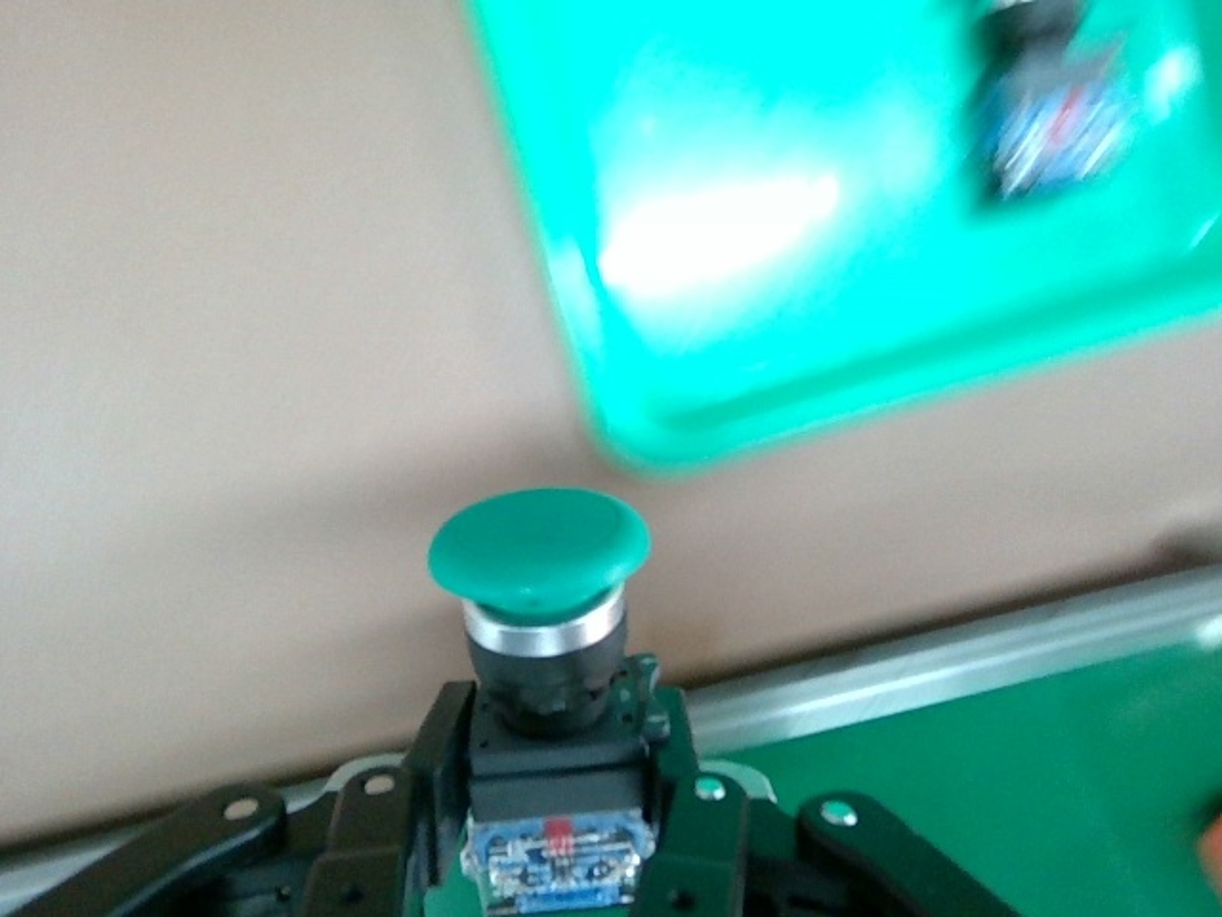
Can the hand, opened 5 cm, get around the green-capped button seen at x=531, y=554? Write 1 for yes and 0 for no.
1
